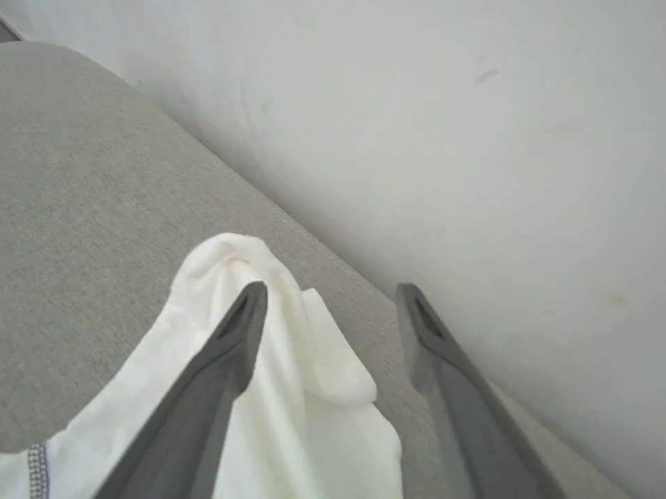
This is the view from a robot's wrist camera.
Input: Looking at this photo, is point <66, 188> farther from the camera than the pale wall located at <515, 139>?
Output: Yes
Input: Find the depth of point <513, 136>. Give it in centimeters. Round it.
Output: 20
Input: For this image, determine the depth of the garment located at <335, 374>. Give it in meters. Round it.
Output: 0.21
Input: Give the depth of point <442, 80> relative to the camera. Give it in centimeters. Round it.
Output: 21
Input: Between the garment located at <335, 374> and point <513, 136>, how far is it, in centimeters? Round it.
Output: 17
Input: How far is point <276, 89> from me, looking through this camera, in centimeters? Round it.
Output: 31
